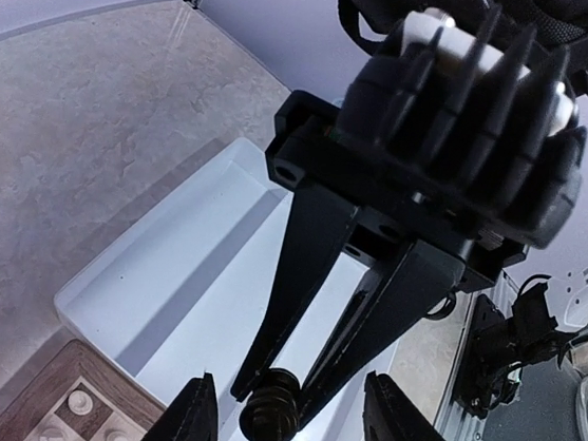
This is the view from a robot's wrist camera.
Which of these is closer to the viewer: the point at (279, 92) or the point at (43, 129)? the point at (43, 129)
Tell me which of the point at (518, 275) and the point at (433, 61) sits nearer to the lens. the point at (433, 61)
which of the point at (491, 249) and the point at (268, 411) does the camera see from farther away the point at (491, 249)
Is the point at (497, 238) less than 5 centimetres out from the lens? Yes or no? no
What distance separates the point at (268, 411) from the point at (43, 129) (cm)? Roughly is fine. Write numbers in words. thirty-six centimetres
